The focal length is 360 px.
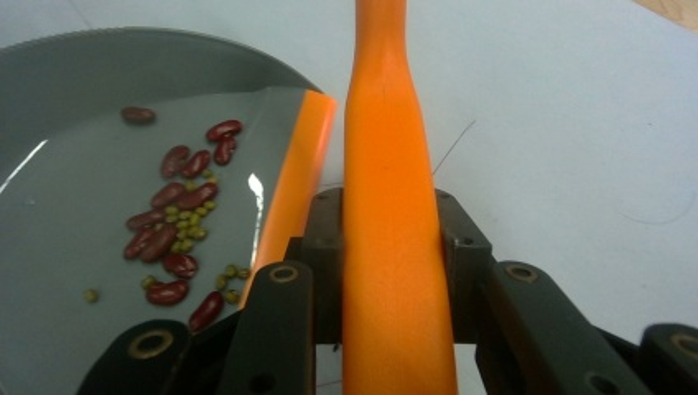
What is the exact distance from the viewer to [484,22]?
0.227 meters

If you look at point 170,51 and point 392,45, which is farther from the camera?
point 170,51

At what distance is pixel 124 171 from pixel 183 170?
0.028 m

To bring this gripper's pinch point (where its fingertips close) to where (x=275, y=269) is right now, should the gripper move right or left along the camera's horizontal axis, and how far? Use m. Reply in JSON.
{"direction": "left", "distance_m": 0.024}

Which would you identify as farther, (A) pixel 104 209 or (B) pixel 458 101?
(B) pixel 458 101

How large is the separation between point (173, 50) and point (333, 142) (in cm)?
9.0

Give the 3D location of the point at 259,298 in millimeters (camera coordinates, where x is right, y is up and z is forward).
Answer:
(-16, -18, 63)

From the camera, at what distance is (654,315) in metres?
0.143

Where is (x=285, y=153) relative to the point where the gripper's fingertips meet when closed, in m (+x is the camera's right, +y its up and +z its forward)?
(-0.039, 0.027, 0.059)

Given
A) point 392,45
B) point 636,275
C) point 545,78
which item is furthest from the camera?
point 545,78

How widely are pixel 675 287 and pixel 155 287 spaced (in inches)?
8.36

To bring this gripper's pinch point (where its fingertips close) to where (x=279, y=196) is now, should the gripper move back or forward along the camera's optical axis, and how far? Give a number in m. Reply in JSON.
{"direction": "forward", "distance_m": 0.042}

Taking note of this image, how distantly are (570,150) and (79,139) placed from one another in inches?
9.56

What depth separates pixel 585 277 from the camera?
0.150 metres

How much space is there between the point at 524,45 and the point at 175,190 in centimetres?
21.4

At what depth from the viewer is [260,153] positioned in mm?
172

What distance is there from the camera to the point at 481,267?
3.01 inches

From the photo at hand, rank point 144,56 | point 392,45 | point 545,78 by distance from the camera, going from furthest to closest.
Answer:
point 545,78 → point 144,56 → point 392,45

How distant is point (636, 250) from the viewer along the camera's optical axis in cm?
15.6

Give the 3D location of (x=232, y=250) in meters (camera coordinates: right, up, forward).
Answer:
(-0.048, -0.022, 0.148)

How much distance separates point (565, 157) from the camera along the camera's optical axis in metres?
0.179

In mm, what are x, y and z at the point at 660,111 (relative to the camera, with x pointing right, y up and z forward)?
(174, 48, 198)

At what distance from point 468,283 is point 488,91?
0.501 feet

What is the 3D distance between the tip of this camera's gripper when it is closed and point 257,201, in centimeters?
6.8

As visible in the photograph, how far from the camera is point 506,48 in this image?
0.216 meters

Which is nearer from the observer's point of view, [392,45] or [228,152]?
[392,45]

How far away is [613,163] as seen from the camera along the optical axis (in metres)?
0.179
